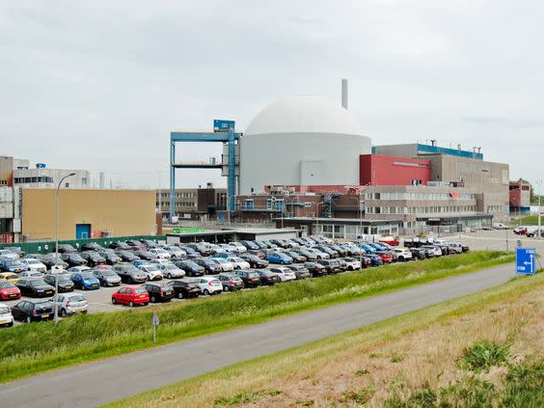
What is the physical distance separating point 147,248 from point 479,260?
36.0 metres

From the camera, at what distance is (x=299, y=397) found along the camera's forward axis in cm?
1326

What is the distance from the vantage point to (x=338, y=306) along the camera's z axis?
33364 millimetres

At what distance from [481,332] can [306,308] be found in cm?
1675

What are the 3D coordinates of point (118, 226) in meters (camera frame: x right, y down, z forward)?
(-20.17, 2.92, 71.84)

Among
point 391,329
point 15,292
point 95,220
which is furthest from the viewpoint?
point 95,220

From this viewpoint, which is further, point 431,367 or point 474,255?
point 474,255

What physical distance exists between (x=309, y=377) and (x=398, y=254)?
42.3m

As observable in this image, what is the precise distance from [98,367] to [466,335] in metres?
13.3

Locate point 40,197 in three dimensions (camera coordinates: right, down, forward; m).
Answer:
(-27.07, -0.78, 64.29)

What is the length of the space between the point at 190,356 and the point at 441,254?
145 feet

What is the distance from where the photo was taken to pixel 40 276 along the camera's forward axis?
41.2 m

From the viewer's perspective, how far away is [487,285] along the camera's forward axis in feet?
129

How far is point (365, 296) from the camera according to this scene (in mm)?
37028

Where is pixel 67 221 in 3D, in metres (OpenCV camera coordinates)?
(-24.93, 2.12, 66.71)

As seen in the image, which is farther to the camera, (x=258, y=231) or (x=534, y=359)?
(x=258, y=231)

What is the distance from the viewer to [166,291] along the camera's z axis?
34.2m

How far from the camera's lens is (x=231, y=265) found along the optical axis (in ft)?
155

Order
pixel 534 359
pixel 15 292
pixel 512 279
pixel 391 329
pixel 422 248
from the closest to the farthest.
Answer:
pixel 534 359 < pixel 391 329 < pixel 15 292 < pixel 512 279 < pixel 422 248

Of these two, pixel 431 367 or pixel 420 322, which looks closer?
pixel 431 367

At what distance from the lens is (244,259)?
50.1m

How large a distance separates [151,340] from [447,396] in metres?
16.8

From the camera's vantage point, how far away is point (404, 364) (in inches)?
583
